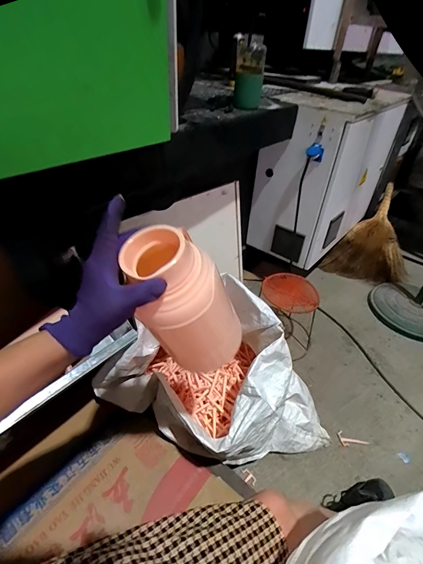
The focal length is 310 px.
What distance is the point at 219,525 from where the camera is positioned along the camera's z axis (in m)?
0.45

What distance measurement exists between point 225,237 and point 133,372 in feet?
2.04

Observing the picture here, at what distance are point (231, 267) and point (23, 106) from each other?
45.93 inches

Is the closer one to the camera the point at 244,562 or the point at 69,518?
the point at 244,562

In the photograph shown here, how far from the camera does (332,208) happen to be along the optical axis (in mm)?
1293

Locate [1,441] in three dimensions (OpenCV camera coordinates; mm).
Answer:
(-554, 420, 825)

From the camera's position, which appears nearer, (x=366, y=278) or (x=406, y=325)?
(x=406, y=325)

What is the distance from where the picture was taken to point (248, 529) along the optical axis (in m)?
0.45

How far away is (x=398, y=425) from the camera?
1.06m

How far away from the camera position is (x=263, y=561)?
0.43 meters

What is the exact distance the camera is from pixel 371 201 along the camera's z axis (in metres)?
1.77

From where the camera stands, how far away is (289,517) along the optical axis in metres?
0.51

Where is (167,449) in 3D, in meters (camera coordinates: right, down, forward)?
(-0.115, 0.433, 0.812)

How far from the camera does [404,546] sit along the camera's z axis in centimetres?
38.9

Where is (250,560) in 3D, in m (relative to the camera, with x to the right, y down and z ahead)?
(0.052, 0.378, 0.425)

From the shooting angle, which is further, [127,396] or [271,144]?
[271,144]

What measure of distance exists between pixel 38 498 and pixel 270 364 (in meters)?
0.63

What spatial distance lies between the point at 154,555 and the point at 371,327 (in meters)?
1.31

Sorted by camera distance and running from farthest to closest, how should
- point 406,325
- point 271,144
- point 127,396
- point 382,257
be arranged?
1. point 382,257
2. point 406,325
3. point 271,144
4. point 127,396

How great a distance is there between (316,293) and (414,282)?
2.443 feet

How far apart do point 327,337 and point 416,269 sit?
2.318ft

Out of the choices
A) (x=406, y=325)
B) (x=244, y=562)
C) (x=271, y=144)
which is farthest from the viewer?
(x=406, y=325)

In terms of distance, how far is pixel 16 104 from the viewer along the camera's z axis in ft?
0.61
